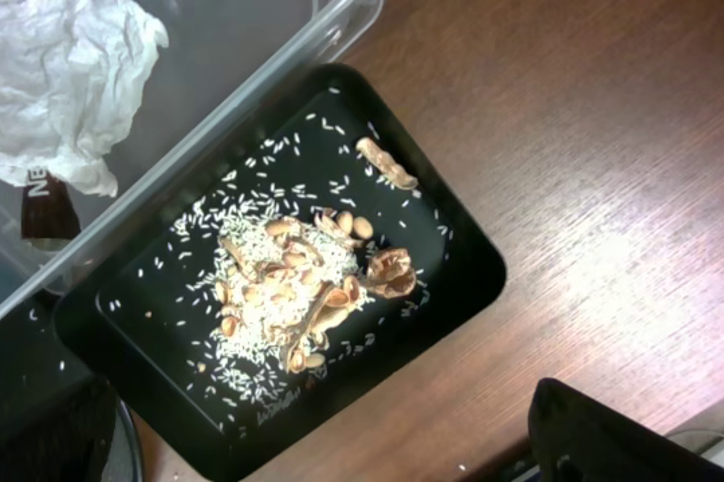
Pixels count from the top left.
- the tissue at pixel (38, 62) relative to gripper: left by 0.16 metres, up by 0.06 metres, forward by 0.19 metres
